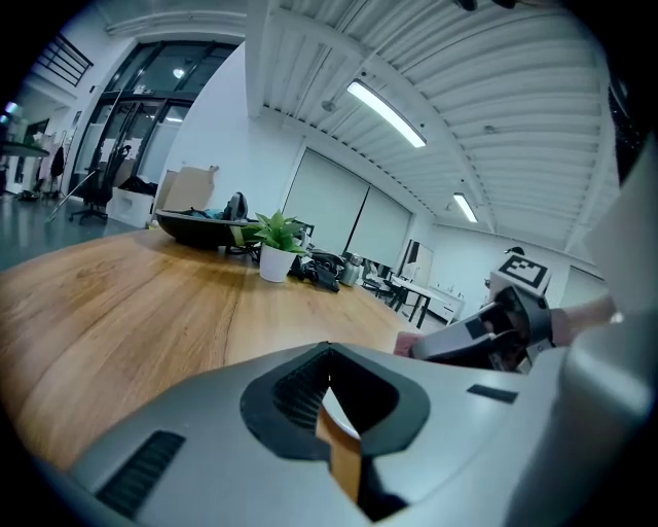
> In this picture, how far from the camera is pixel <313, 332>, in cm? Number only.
26.8
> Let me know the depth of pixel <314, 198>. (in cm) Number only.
311.2
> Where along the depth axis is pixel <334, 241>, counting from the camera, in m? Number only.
3.638
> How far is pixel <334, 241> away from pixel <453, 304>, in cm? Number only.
348.1
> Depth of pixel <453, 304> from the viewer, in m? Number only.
3.325
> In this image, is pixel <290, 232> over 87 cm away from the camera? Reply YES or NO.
NO
